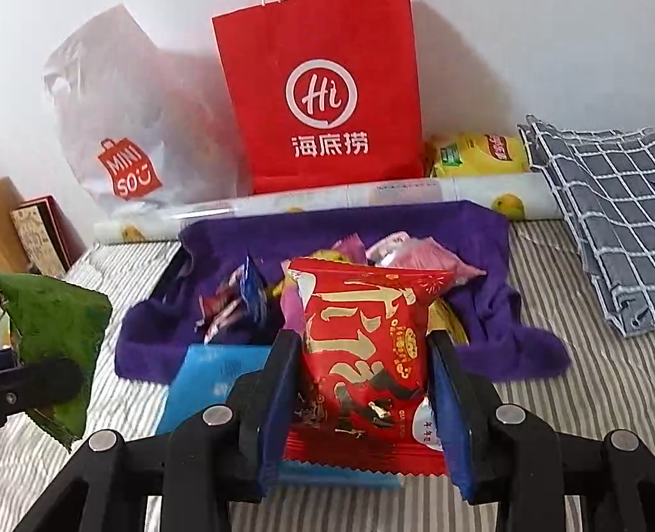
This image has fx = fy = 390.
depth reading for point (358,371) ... 10.3 cm
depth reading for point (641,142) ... 39.1 cm
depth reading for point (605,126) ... 47.1 cm
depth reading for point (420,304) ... 11.2 cm
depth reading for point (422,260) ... 32.0 cm
